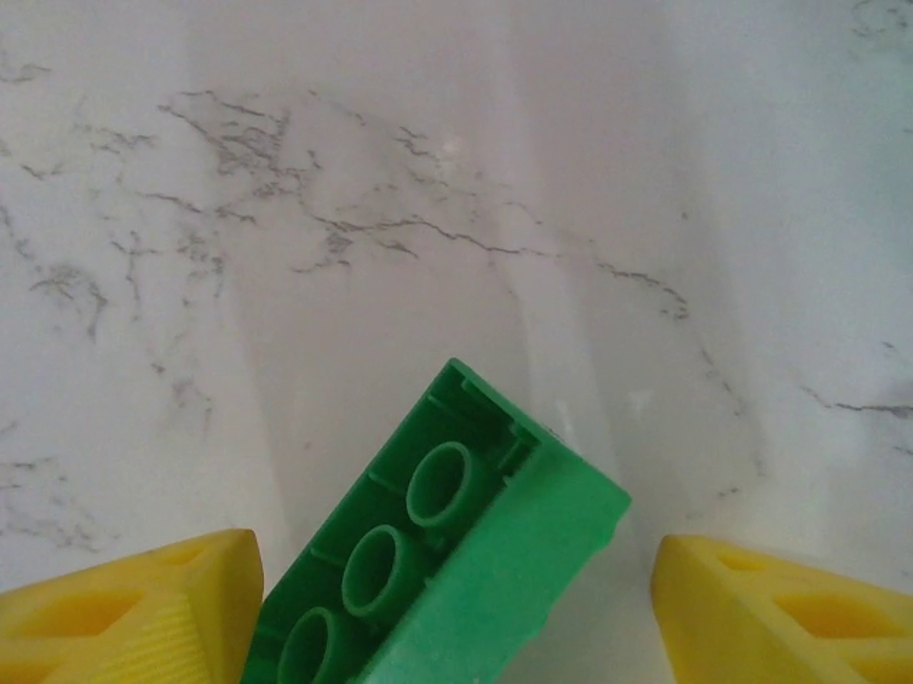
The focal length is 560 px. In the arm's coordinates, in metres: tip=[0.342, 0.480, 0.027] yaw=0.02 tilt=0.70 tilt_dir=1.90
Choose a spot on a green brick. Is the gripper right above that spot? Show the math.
Green brick: at (464, 499)
Spot straight below the gripper: (459, 563)
Gap right in the picture: about 0.005 m
Gap up in the picture: about 0.011 m
Picture right, in the arm's axes = (cos(yaw), sin(yaw)) = (cos(0.02), sin(0.02)) = (1.000, 0.020)
Picture up, in the arm's axes = (-sin(yaw), cos(yaw)) = (-0.020, 1.000)
Move = gap right * picture right + gap up * picture up = 0.005 * (1.000, 0.020) + 0.011 * (-0.020, 1.000) = (0.005, 0.011) m
Goal = tip + move = (0.342, 0.480) + (0.005, 0.011) = (0.347, 0.491) m
Distance to move = sqrt(0.005^2 + 0.011^2) = 0.012 m
Lined up (within 0.02 m)? 0.012 < 0.02, so yes
